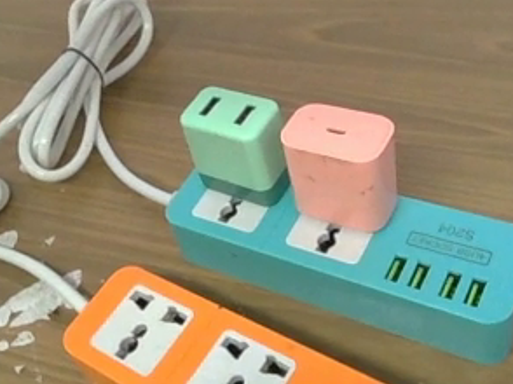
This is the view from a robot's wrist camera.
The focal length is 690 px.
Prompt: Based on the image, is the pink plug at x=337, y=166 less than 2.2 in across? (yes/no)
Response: Yes

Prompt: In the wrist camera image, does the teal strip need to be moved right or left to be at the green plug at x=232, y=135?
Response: left

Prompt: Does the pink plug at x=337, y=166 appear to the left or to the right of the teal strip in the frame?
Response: left

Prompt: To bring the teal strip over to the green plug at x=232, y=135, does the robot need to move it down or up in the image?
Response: up

